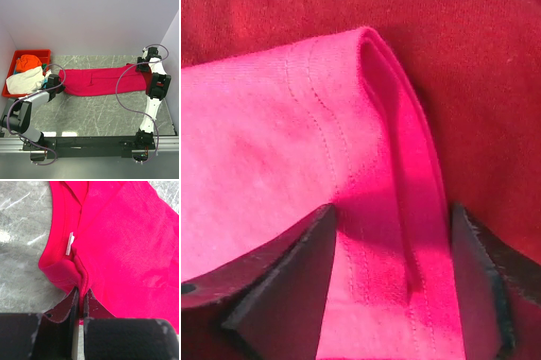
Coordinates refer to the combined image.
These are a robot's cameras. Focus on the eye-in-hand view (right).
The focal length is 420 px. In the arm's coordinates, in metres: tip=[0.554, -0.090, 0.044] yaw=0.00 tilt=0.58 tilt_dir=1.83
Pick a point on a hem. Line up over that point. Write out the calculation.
Hem: pixel (399, 112)
Going straight down, the gripper lands at: (392, 214)
Error right in the picture ≈ 0.004 m
Error up in the picture ≈ 0.038 m
Picture right, in the arm's axes = (cos(yaw), sin(yaw)) = (cos(0.00), sin(0.00)) = (1.000, 0.000)
Picture up, in the arm's axes = (-sin(yaw), cos(yaw)) = (0.000, 1.000)
Move = error right × picture right + error up × picture up = 0.004 × (1.000, 0.000) + 0.038 × (0.000, 1.000) = (0.004, 0.038) m
Target = tip + move = (0.554, -0.090) + (0.004, 0.038) = (0.558, -0.052) m
Length of the move = √(0.004² + 0.038²) = 0.038 m
Lined up before moving (within 0.02 m)? 0.038 ≥ 0.02, so no
